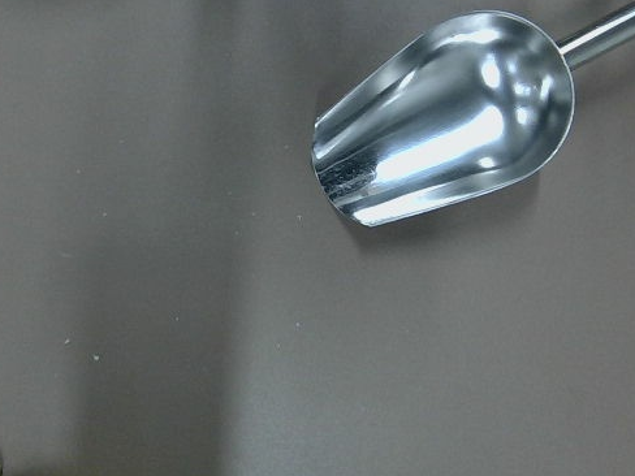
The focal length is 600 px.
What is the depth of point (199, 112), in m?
0.362
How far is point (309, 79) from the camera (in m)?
0.365
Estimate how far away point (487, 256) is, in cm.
35.8
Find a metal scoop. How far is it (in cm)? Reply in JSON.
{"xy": [445, 120], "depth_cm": 34.0}
